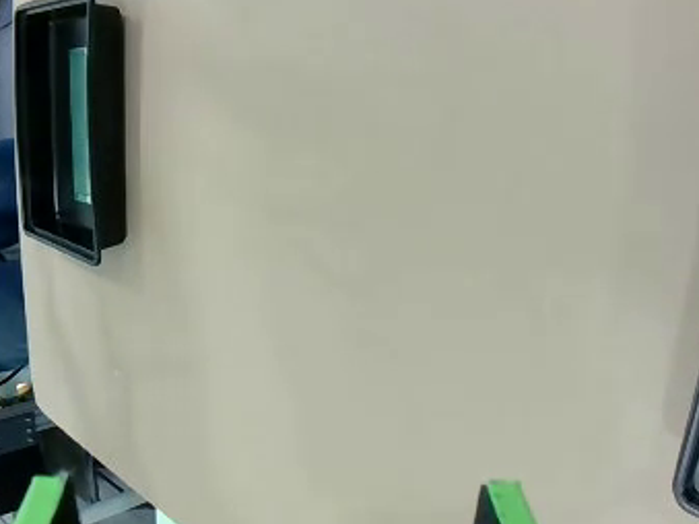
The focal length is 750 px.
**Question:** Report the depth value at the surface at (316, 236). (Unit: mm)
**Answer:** 375

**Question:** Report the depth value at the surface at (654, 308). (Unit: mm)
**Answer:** 259

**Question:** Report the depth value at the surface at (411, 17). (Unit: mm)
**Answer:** 314

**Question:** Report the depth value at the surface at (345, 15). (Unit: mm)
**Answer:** 339

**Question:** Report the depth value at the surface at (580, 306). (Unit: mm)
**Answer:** 281

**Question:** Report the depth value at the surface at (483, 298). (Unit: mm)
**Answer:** 312

